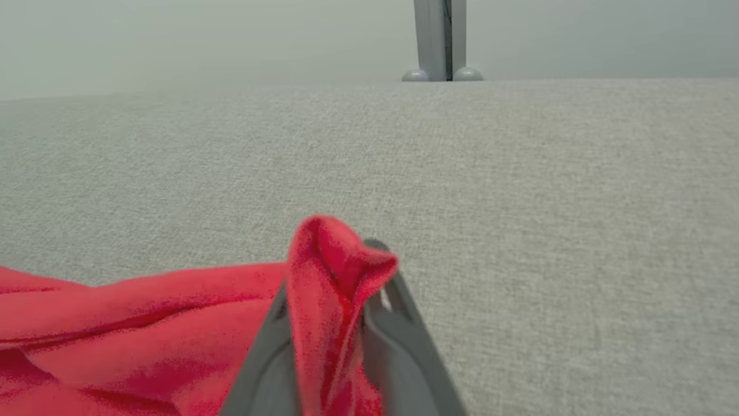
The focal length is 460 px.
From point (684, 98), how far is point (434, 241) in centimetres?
20.3

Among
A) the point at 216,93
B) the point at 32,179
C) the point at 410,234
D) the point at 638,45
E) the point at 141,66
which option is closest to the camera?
the point at 410,234

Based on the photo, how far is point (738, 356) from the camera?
0.147 metres

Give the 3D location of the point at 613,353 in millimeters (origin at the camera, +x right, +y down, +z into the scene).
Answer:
(82, 49, 153)

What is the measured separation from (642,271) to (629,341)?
0.034 meters

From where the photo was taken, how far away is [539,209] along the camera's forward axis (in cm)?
21.1

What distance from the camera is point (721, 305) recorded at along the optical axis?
16.2 cm

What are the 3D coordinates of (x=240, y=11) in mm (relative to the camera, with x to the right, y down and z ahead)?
(-187, -283, 655)

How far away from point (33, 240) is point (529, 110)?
307 millimetres

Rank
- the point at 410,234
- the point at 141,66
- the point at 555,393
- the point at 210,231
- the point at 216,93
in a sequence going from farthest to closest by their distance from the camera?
the point at 141,66 > the point at 216,93 > the point at 210,231 > the point at 410,234 > the point at 555,393

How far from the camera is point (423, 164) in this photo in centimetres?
25.1

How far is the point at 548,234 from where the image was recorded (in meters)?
0.198

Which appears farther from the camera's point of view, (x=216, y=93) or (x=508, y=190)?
(x=216, y=93)

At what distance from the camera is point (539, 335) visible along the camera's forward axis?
16.1 centimetres

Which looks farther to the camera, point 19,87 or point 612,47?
point 19,87

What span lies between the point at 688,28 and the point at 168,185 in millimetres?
562

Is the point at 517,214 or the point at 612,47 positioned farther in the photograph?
the point at 612,47

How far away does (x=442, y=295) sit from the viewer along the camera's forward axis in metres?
0.179

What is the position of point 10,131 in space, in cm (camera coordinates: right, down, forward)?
(-33.4, -7.2, 40.2)

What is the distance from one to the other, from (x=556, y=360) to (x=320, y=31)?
0.587 meters

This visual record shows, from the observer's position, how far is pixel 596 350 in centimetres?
15.5

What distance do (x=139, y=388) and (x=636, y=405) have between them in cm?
15.6

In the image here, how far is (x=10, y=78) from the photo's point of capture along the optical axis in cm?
90.1
